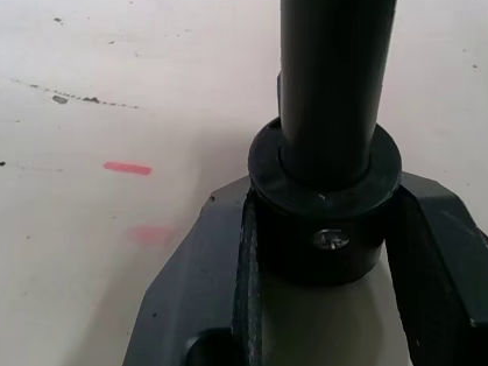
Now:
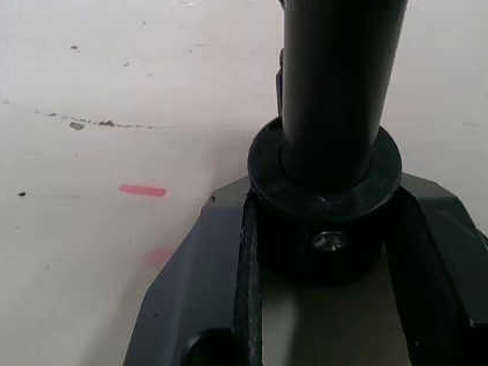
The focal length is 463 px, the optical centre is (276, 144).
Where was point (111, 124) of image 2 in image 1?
[96, 100]
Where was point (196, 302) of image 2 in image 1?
on the gripper
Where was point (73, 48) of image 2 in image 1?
[56, 20]
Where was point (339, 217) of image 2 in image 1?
moved
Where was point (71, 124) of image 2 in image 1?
[54, 97]
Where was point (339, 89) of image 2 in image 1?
on the gripper
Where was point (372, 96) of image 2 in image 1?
on the gripper
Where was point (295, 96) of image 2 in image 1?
on the gripper
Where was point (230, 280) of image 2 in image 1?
on the gripper
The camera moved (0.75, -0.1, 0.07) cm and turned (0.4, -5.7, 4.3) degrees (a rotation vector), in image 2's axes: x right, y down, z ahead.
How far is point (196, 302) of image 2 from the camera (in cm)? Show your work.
Match in image 1: it moves with the camera, so can't triangulate
Depth by eye ≈ 6.1 cm
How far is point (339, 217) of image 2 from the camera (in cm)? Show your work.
Match in image 1: it moved, so can't triangulate
Depth by eye ≈ 7.4 cm
